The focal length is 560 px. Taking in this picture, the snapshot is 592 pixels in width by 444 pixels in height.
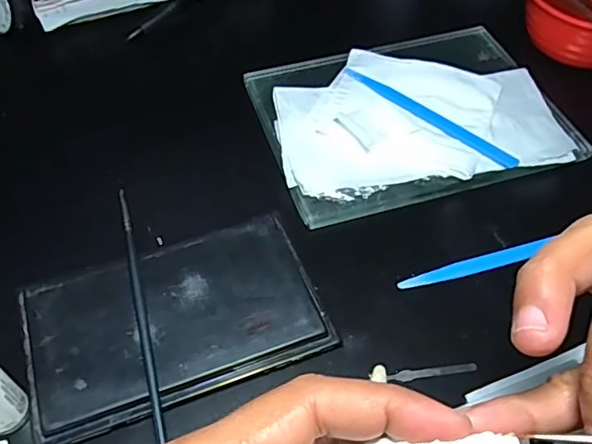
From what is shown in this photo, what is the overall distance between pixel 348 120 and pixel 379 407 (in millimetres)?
249

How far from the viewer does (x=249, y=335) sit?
281mm

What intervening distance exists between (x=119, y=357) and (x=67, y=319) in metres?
0.037

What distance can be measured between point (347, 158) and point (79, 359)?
0.644 feet

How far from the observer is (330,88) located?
15.72 inches

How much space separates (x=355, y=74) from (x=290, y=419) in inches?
12.02

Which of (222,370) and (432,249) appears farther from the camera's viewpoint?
(432,249)

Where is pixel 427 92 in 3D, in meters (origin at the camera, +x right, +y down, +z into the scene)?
(0.091, -0.090, 0.391)

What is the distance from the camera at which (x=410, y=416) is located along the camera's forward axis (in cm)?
15.4

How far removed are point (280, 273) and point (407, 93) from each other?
171mm

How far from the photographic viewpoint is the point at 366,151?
1.176 ft

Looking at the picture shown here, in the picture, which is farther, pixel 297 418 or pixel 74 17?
pixel 74 17

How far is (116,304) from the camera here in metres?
0.289

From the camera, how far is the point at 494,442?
0.156 meters

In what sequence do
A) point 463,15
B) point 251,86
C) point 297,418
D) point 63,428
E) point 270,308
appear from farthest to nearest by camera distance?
point 463,15, point 251,86, point 270,308, point 63,428, point 297,418

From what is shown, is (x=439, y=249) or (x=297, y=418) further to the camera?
(x=439, y=249)

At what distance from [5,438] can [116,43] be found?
0.326 metres

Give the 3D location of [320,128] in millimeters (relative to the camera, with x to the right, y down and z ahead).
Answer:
(16, -62, 371)

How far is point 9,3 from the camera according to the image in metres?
0.440

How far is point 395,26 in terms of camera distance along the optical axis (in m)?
0.612

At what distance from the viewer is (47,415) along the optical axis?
0.255 metres

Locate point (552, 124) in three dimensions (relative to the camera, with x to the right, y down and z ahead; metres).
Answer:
(0.172, -0.066, 0.380)

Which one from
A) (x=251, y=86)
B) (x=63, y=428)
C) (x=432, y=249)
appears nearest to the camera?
(x=63, y=428)
